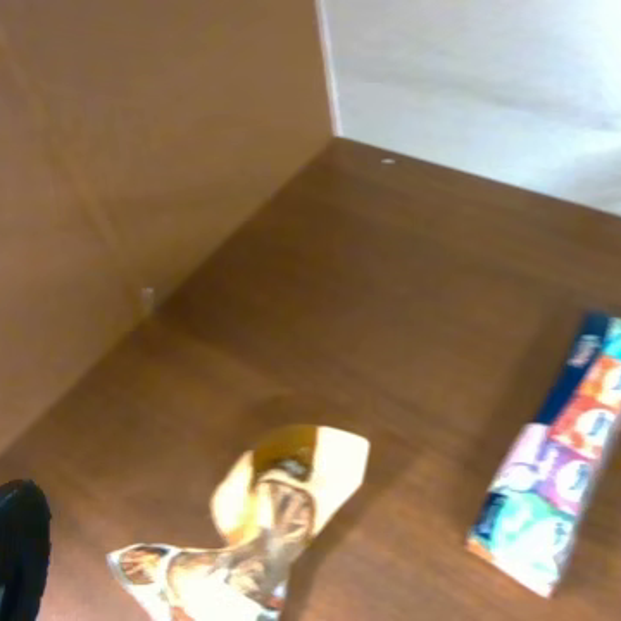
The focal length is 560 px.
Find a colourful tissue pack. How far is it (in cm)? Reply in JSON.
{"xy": [521, 537], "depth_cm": 42.3}
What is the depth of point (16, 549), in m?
0.087
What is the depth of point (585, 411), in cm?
48.9
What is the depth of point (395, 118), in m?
0.819
